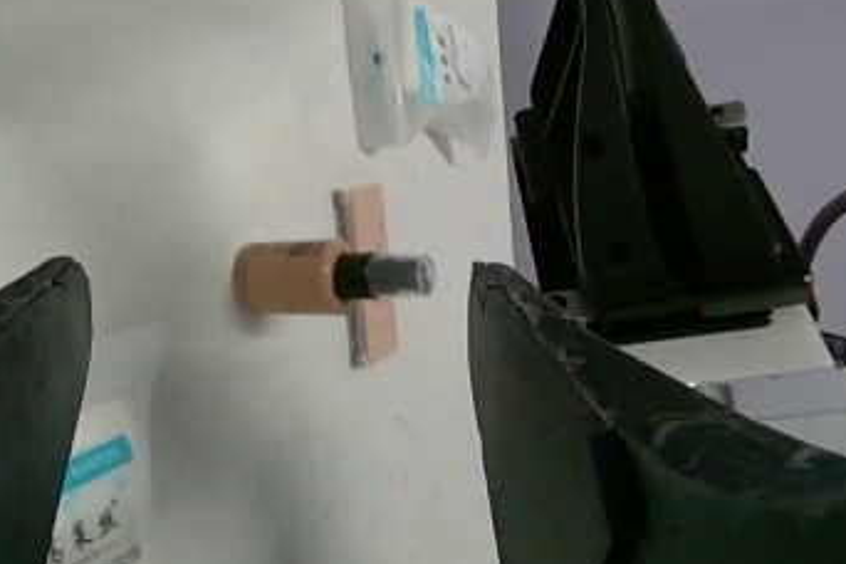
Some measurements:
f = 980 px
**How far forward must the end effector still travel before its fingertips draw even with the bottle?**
Approximately 6.9 inches

